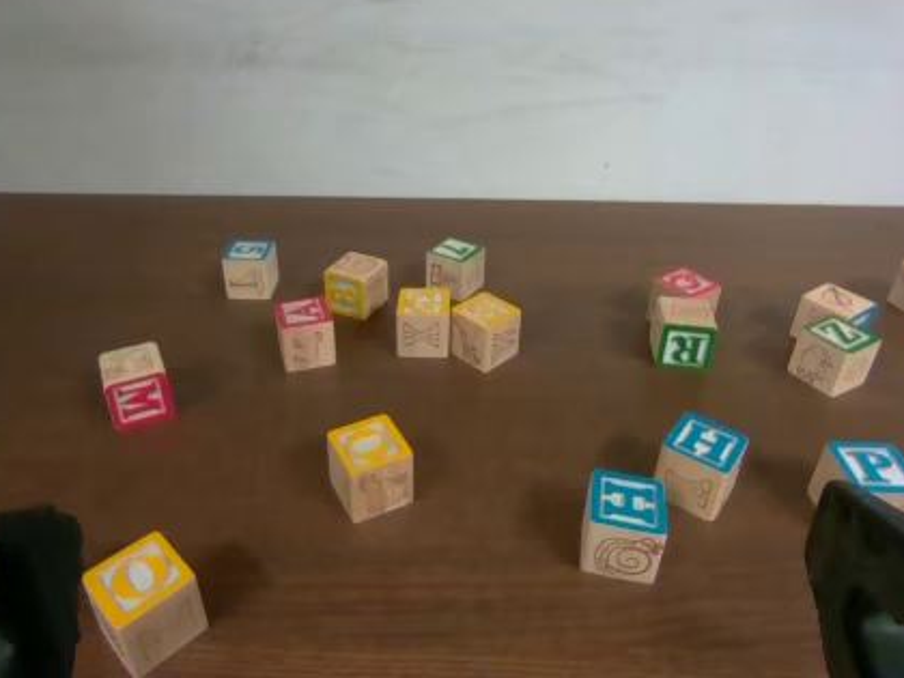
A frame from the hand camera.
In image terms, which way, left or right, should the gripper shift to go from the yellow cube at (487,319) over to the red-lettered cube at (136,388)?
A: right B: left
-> B
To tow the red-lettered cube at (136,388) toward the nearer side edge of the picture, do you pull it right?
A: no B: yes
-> A
